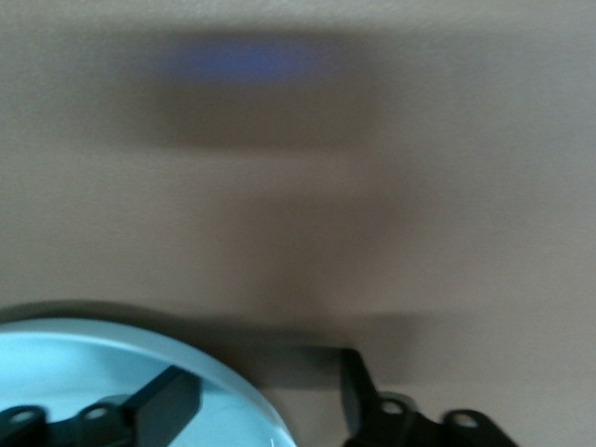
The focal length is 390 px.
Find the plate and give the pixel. 93,377
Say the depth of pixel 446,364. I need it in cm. 15.1
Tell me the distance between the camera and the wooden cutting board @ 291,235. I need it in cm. wooden cutting board not visible
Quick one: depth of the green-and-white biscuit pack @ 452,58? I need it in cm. not in view
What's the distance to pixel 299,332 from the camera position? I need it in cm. 14.3
